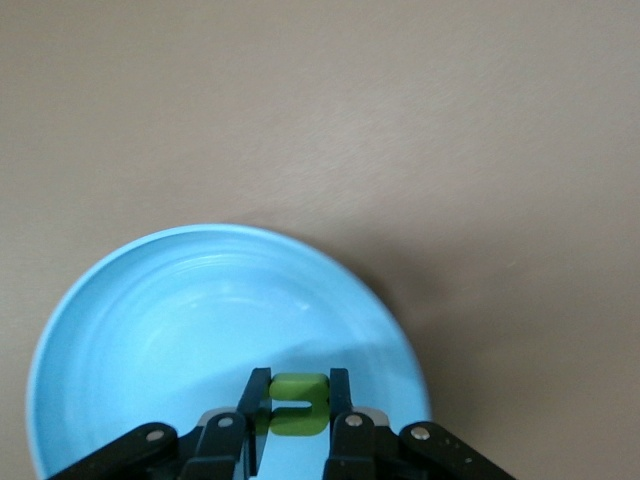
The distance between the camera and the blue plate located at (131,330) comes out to 20 centimetres.
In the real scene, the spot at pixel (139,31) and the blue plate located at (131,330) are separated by 16 centimetres, point to point.
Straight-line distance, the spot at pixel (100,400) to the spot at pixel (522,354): 22 centimetres.
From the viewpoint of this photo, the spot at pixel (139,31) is 20 centimetres away.
